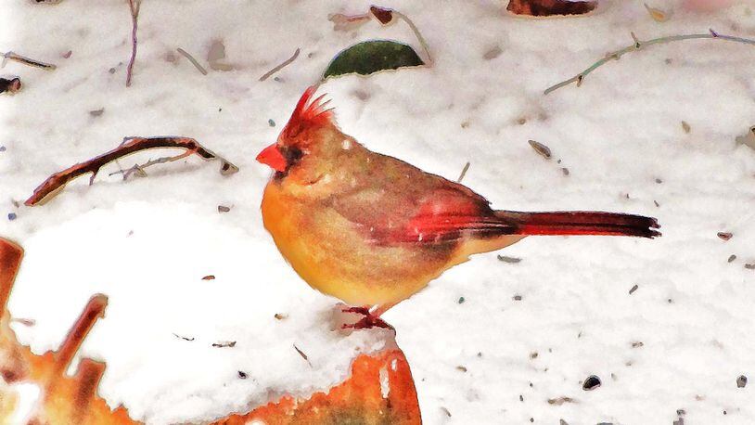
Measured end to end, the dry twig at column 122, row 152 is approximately 108 mm.
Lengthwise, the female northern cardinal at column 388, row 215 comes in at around 193 mm.
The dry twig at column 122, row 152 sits 550 mm from the camera.
